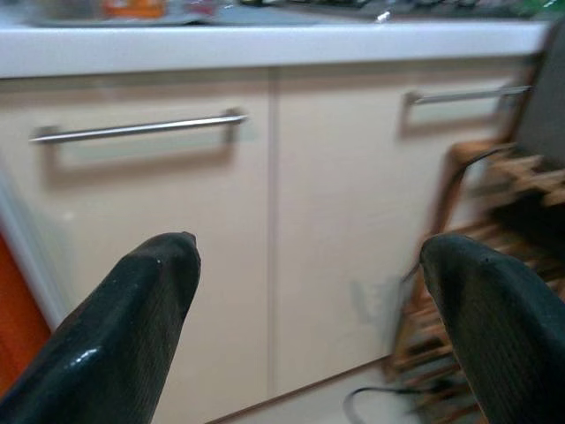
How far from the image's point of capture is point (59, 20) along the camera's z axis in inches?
12.34

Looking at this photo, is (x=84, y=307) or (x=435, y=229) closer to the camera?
(x=84, y=307)

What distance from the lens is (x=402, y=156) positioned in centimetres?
52.3

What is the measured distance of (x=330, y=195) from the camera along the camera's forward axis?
1.688ft

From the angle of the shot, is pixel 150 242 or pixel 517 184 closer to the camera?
pixel 150 242

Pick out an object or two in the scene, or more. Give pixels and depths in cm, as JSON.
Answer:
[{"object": "beige cabinet doors", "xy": [352, 221], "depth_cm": 55.9}]

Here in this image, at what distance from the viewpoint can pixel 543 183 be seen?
0.47 metres

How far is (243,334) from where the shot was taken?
612 mm

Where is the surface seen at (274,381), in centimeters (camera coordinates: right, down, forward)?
(-2.3, 34.3, 74.3)

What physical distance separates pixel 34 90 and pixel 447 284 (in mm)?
368

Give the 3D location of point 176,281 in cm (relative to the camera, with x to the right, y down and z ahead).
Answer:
(-2.5, 1.5, 8.3)

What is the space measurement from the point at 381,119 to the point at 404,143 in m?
0.06

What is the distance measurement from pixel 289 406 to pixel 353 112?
67.6 centimetres

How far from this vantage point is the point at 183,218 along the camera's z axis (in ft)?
1.45

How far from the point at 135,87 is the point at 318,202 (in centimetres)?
27.5

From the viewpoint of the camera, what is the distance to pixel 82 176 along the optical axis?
37.1 centimetres

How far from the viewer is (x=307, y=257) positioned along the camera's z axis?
0.57 meters

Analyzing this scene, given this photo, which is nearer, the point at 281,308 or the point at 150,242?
the point at 150,242
